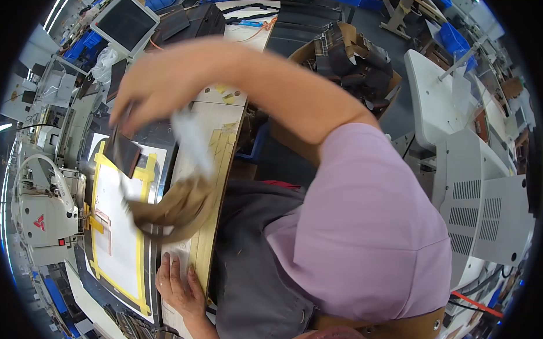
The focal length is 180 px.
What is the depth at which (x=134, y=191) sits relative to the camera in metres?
0.289

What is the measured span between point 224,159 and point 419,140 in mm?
592

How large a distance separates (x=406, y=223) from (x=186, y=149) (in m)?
0.351

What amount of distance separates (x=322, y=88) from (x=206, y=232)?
295 millimetres

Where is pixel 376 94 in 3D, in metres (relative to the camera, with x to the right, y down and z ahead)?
(0.395, -0.284, 0.546)

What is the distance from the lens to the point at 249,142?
38.53 inches

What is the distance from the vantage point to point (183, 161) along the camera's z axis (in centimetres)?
31.3

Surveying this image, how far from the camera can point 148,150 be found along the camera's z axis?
29.7 centimetres

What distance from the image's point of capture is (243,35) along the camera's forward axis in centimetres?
34.1

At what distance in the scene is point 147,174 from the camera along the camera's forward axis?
0.290m

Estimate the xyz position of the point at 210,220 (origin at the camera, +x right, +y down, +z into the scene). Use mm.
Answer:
(-109, 92, 300)

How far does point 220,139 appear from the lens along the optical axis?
31.8cm

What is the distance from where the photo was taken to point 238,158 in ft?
3.390

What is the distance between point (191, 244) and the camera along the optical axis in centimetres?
29.6

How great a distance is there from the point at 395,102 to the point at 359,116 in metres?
1.333

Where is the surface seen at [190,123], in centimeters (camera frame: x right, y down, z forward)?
(-16.2, -9.4, 32.5)
